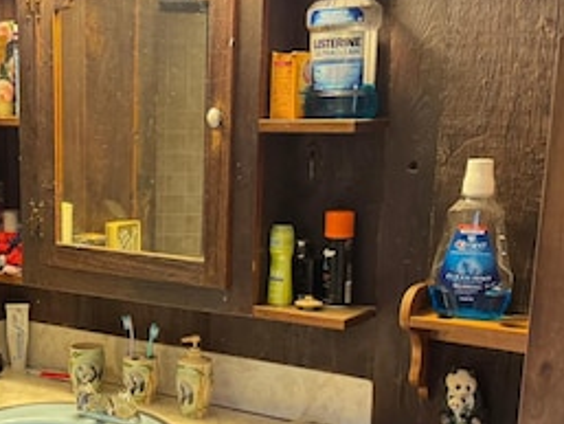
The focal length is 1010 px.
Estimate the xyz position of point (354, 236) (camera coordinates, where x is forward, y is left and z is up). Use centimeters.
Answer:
(189, -13, -5)

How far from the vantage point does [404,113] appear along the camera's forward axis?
184 centimetres

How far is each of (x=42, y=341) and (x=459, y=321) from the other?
1054 millimetres

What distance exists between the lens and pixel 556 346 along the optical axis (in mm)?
1340

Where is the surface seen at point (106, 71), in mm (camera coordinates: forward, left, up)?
(1972, 343, 272)

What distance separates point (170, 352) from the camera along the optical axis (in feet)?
6.93

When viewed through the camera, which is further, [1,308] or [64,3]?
[1,308]

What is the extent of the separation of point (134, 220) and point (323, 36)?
508mm

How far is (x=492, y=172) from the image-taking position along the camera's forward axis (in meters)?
1.70

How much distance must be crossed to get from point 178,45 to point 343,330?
2.01 ft

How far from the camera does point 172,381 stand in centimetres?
211

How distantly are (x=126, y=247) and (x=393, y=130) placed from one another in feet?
1.82

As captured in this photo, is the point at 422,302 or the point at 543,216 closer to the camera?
the point at 543,216

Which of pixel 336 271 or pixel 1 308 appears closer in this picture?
pixel 336 271

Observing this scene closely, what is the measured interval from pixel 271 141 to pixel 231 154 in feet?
0.27

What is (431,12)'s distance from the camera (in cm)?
181

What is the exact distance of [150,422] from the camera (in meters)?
1.94

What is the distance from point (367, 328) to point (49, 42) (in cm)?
83

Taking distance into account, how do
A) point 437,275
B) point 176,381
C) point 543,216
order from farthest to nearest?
point 176,381 > point 437,275 > point 543,216

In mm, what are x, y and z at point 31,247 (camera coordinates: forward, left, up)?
(2069, 523, -72)

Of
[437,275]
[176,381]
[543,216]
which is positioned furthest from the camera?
[176,381]

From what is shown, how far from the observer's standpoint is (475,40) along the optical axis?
1.78 m

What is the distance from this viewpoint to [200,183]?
6.13ft
